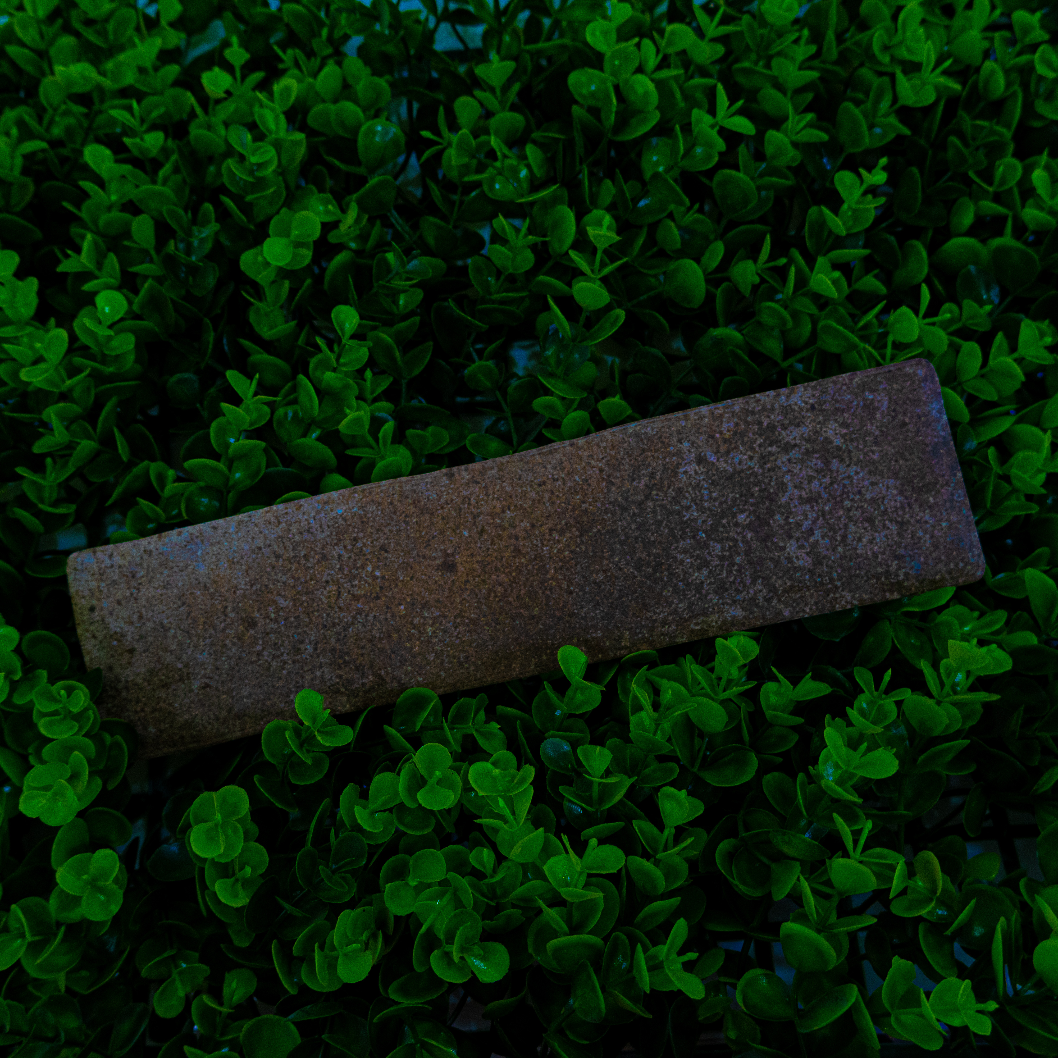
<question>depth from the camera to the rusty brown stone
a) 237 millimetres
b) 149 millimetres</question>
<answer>a</answer>
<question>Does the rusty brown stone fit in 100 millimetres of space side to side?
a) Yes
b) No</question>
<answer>a</answer>
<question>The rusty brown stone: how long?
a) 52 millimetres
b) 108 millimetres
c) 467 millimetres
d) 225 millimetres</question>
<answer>d</answer>
